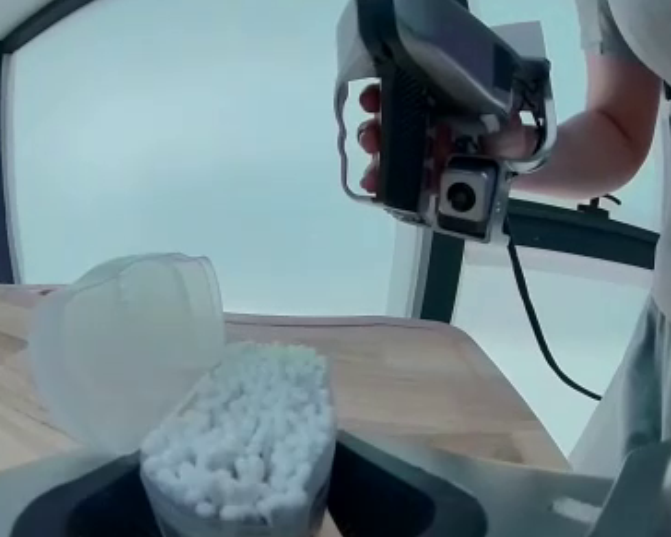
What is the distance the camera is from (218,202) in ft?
2.321

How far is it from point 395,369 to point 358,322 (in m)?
0.118

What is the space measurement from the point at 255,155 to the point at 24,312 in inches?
24.74

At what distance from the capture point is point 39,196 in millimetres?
674

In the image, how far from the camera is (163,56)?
62.0 centimetres

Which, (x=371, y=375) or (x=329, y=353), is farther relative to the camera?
(x=329, y=353)

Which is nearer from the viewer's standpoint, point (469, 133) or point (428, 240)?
point (469, 133)

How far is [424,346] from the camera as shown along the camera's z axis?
1.075 feet

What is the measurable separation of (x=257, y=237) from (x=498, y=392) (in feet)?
2.084

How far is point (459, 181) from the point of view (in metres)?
0.170

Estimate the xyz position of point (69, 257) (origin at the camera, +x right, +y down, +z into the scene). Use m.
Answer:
(-0.967, -0.068, 0.724)

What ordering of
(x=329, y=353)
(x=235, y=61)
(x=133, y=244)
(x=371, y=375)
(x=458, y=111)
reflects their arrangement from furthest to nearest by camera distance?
(x=133, y=244) > (x=235, y=61) > (x=329, y=353) > (x=371, y=375) > (x=458, y=111)

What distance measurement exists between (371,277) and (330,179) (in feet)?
0.881

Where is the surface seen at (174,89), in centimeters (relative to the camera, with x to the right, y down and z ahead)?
(-42.1, -53.5, 64.2)

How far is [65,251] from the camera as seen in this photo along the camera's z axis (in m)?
0.721

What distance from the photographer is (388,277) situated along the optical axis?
2.455ft

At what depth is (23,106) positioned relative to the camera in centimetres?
59.4
